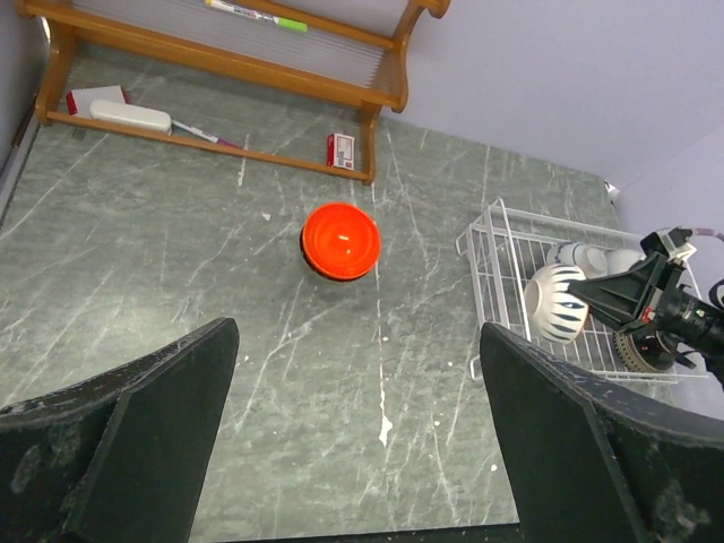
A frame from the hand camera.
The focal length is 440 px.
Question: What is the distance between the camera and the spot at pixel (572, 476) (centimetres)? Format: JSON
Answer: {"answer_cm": 8.2}

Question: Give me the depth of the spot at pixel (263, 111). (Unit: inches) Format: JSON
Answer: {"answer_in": 30.0}

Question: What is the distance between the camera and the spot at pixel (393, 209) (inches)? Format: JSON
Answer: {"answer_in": 30.6}

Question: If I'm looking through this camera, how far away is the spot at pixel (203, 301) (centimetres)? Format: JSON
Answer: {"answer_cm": 59.5}

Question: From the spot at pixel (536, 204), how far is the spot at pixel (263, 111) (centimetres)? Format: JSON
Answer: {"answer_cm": 57.4}

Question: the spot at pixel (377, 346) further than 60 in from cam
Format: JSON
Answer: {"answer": false}

